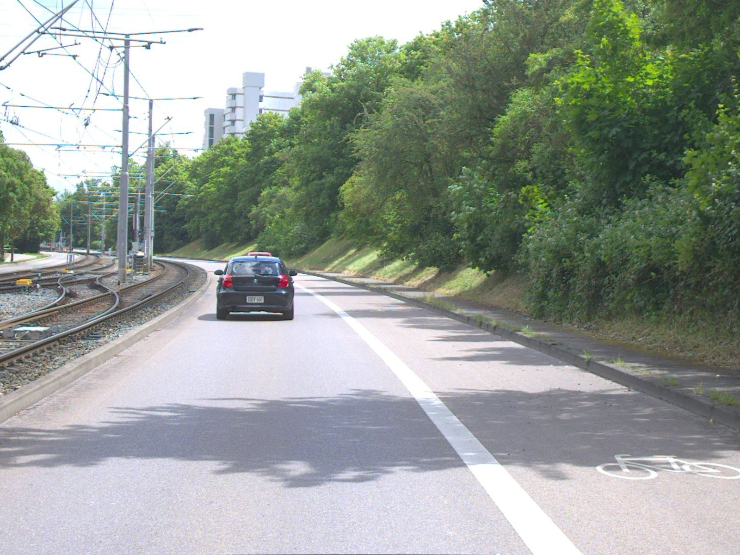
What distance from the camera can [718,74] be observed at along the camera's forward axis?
27319mm

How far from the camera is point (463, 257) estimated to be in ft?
187

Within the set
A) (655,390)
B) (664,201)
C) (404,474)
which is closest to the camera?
(404,474)

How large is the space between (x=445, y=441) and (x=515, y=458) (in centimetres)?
119

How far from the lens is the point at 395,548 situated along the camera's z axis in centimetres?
828

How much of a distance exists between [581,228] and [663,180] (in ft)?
13.1

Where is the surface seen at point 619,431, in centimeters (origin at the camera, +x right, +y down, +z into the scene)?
(214, 132, 1368)

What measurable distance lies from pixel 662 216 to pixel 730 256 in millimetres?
5358

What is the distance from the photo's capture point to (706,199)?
24.1m

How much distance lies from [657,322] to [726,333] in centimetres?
375

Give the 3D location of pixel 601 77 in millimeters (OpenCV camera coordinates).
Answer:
(4312, -3710, 29589)

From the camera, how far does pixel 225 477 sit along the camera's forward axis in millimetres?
10761

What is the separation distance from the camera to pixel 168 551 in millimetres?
7936

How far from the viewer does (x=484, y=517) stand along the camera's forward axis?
30.3 ft

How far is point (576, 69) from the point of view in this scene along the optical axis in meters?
33.7

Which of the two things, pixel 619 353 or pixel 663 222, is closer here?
pixel 619 353

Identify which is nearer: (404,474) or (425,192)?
(404,474)

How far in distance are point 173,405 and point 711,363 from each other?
7.46 metres

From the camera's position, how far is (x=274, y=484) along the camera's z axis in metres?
10.5

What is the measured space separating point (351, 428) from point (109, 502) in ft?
14.6

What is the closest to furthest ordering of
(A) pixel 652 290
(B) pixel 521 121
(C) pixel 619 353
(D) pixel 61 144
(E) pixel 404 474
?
(E) pixel 404 474 → (C) pixel 619 353 → (A) pixel 652 290 → (B) pixel 521 121 → (D) pixel 61 144

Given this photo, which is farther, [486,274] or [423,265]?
[423,265]

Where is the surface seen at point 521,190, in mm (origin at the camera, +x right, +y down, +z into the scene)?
(3721, -2133, 39047)
